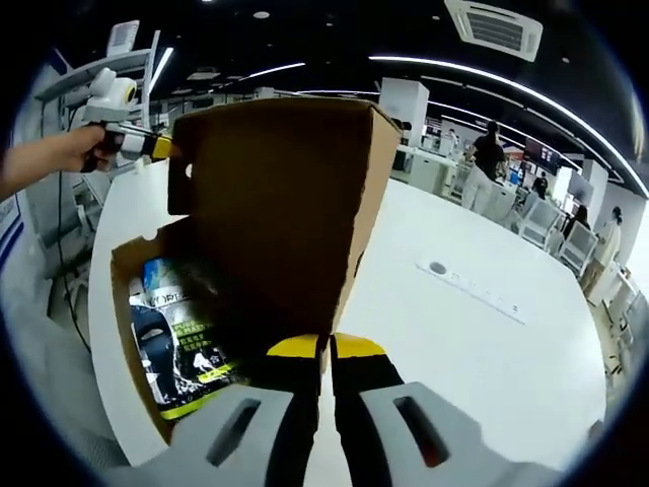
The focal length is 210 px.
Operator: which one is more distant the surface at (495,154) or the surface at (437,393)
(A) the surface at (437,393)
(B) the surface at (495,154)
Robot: (B) the surface at (495,154)
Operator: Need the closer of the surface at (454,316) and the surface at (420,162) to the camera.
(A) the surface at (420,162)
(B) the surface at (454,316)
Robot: (B) the surface at (454,316)
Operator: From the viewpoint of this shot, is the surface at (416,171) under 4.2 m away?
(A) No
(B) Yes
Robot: (B) Yes
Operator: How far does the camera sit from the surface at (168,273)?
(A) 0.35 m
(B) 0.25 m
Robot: (B) 0.25 m
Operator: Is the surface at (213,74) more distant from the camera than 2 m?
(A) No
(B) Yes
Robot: (B) Yes
